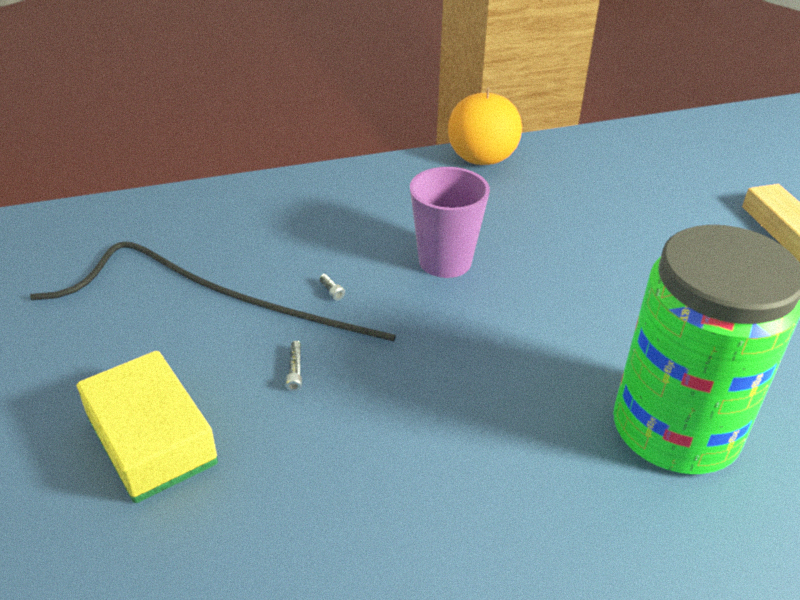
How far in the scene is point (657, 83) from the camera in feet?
10.415

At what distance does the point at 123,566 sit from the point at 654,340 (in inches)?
13.88

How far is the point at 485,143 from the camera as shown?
32.12 inches

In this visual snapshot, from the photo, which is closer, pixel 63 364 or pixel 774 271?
pixel 774 271

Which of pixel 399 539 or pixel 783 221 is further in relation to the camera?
pixel 783 221

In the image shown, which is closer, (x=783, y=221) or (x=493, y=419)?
(x=493, y=419)

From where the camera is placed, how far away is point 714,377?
0.488 meters

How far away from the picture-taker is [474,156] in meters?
0.830

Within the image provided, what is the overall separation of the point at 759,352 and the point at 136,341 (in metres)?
0.452

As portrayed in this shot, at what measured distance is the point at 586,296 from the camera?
696mm

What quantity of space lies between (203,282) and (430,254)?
0.641ft

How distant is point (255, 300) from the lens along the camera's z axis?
67.8cm

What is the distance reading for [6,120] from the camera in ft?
9.439

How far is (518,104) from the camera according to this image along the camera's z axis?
2.063m

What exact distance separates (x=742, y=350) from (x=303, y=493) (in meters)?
0.287

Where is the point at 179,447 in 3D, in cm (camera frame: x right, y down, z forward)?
(-14.1, 9.5, 52.2)

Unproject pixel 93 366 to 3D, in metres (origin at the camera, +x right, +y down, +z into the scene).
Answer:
(-0.235, 0.051, 0.624)
